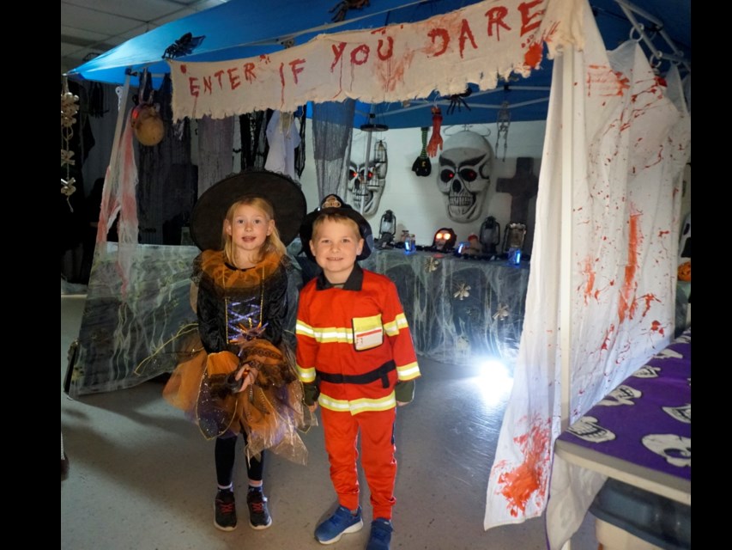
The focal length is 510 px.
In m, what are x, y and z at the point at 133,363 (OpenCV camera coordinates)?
(-1.67, 0.63, 3.70)

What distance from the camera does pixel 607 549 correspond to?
1359 mm

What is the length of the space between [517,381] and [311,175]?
197 inches

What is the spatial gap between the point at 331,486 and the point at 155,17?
5.33 metres

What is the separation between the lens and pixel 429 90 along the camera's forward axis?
2111 millimetres

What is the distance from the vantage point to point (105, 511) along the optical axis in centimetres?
225

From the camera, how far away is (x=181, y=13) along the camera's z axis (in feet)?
17.7

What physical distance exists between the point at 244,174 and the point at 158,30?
246 centimetres

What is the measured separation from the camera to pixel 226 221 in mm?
2113

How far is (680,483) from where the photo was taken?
108 centimetres

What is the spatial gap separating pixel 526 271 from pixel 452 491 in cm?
201

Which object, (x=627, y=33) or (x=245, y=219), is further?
(x=627, y=33)

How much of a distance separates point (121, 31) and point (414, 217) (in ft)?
13.6

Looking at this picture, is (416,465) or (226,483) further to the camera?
(416,465)

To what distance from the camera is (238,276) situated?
209cm

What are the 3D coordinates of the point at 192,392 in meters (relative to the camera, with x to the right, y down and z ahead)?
(-0.70, 0.47, 2.07)

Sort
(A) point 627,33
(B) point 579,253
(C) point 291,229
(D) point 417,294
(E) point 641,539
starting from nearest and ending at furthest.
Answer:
(E) point 641,539 < (B) point 579,253 < (C) point 291,229 < (A) point 627,33 < (D) point 417,294

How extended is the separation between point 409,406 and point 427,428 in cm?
35

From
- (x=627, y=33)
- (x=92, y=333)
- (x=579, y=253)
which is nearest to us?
(x=579, y=253)

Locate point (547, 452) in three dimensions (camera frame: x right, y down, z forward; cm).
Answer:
(72, 70, 200)

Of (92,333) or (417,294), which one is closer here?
(92,333)

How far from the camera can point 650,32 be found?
262 cm

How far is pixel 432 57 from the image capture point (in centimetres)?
207
